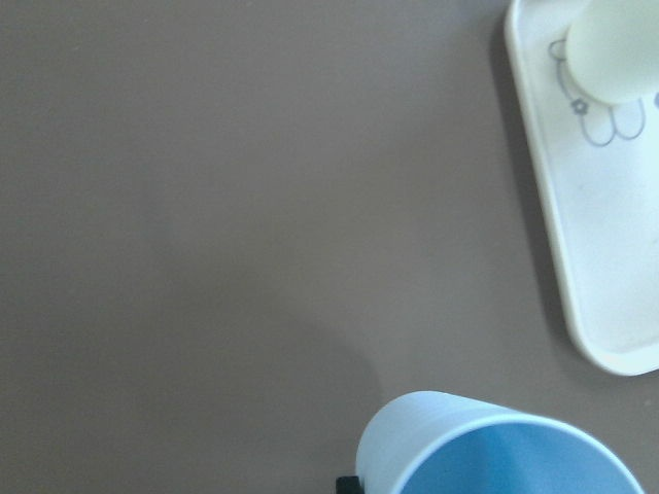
**Question:** The point at (571, 379) is it farther from camera than the point at (648, 32)? Yes or no?
**Answer:** Yes.

**Question:** The point at (634, 376) is it farther from camera than the point at (63, 136)? Yes or no?
**Answer:** Yes.

**Question:** How far from the camera would you say the point at (229, 64) is?
**Answer:** 23.9 cm.

**Question:** Tell me how far it is between the point at (63, 136) and the point at (571, 379).
**Answer:** 28.4 cm.

**Question:** Would the point at (556, 173) be more than 51 cm from the camera in this shot? Yes or no?
**Answer:** No.

